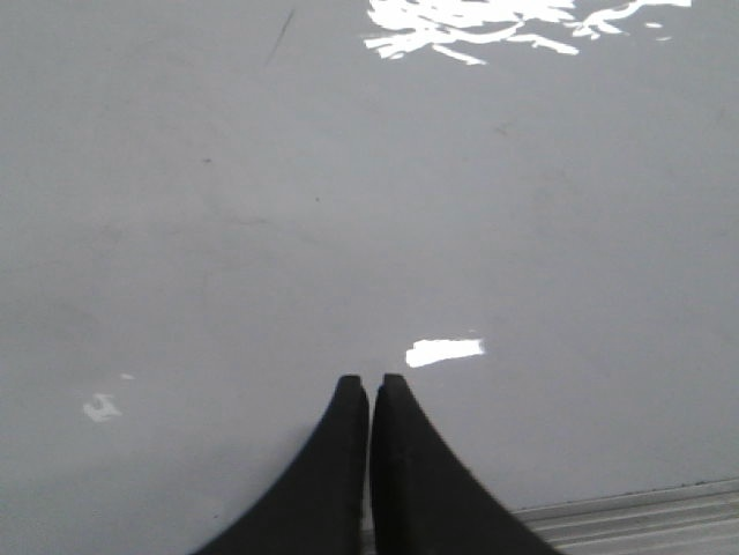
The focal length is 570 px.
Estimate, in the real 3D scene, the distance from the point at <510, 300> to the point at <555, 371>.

2.1 cm

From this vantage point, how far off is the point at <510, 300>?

14.7 cm

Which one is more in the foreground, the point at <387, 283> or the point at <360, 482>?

the point at <360, 482>

